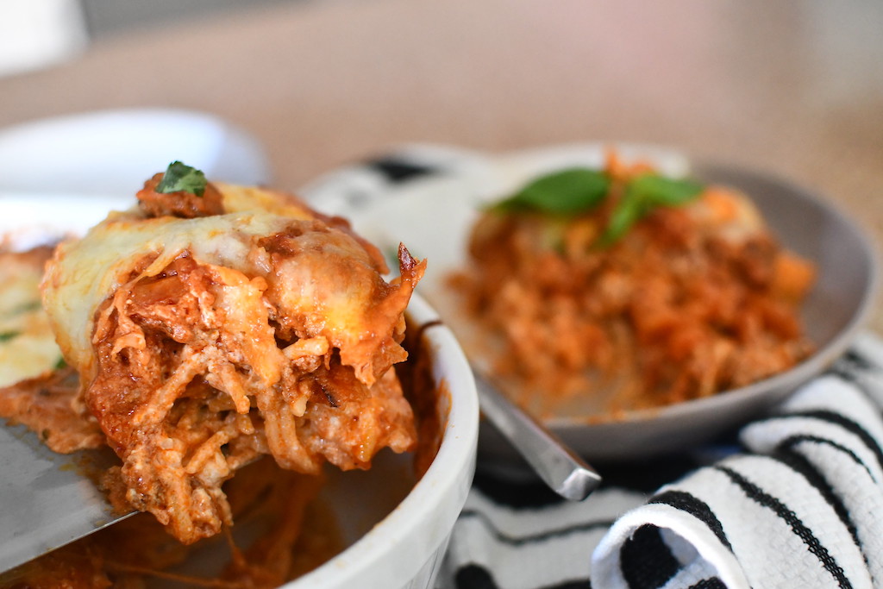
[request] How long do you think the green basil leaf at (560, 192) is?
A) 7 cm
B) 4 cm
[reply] B
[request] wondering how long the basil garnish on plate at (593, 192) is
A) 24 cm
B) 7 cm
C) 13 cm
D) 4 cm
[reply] B
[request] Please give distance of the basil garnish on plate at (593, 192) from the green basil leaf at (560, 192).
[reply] 1 cm.
